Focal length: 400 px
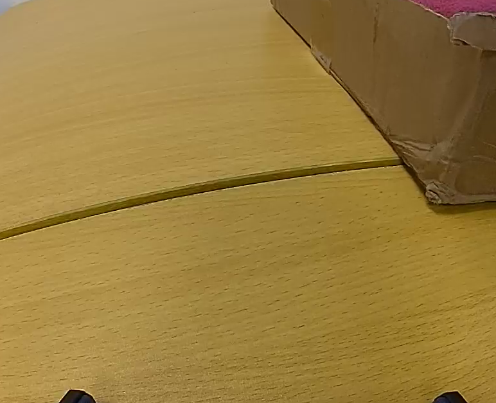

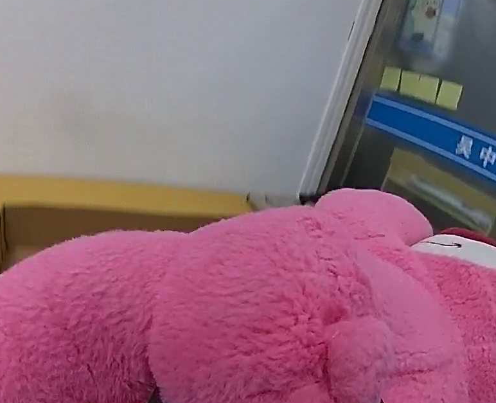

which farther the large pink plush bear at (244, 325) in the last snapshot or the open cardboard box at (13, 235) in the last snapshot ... open cardboard box
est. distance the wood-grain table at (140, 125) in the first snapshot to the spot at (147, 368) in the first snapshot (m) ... 0.155
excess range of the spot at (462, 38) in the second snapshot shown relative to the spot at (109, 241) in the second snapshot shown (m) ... 0.853
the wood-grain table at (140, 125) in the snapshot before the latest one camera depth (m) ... 0.234
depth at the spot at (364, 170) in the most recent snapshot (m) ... 1.310
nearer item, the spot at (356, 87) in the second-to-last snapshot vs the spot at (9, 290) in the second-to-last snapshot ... spot at (9, 290) in the second-to-last snapshot
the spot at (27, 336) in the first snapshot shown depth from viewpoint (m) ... 0.132
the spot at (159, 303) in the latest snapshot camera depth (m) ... 0.117
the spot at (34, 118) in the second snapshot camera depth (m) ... 0.939
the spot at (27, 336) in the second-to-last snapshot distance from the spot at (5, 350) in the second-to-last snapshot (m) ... 0.012
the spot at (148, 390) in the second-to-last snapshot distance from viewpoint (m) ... 0.117
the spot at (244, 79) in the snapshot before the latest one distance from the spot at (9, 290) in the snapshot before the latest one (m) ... 0.203
